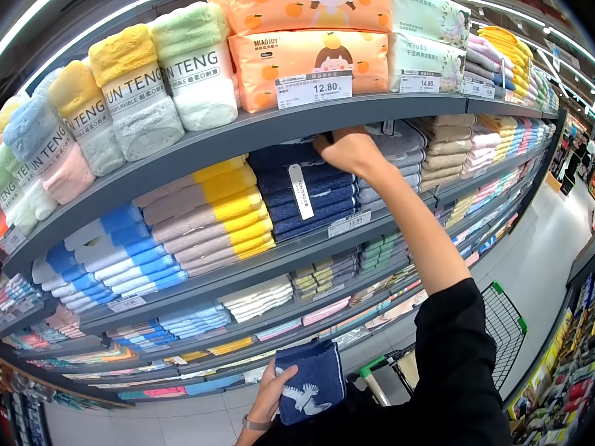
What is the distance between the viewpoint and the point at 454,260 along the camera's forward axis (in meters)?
0.25

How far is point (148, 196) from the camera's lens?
0.29 meters

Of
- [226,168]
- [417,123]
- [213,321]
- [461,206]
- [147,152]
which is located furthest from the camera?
[461,206]

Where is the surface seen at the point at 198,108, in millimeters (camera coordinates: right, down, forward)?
(-109, -130, 217)

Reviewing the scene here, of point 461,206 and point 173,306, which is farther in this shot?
point 461,206

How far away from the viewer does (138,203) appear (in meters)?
0.30

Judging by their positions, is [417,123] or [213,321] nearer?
[417,123]

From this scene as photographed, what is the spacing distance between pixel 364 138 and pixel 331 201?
0.544 ft

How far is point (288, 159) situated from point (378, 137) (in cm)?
18.8

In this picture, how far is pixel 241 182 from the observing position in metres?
0.34

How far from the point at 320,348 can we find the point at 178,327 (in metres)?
0.41

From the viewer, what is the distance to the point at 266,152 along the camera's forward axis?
1.142 feet

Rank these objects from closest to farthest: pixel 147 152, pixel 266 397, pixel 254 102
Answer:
1. pixel 147 152
2. pixel 254 102
3. pixel 266 397

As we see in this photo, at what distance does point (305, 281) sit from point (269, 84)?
47.5 cm

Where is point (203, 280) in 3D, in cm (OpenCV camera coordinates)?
(-19.5, 11.8, 43.5)

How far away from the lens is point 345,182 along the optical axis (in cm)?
42.9

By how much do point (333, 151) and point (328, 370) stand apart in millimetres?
456

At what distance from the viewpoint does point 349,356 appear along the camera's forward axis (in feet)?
4.54

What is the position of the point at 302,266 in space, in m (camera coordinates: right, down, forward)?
(0.012, 0.100, 0.523)

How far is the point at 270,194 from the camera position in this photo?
383 millimetres

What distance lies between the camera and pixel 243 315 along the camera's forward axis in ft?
2.01

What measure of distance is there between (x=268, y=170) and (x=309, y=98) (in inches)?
5.54

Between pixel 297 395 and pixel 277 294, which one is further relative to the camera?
pixel 277 294
